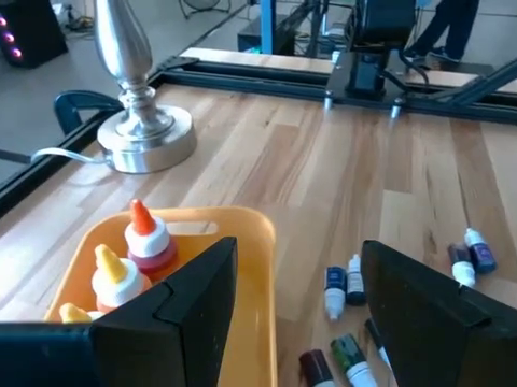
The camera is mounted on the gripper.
Can you confirm the orange tray at x=249, y=363 lies to the right of the end effector? (Y/N)

N

how far do my fingers have to go to hit the bottle at x=352, y=299, each way
Reply in plain English.

5.6 centimeters to the right, 12.8 centimeters down and 15.2 centimeters forward in the gripper frame.

How much more must the gripper move forward for its fingers to be level with the orange tray at x=249, y=363? Tell me briefly.

About 10.8 centimeters, forward only.

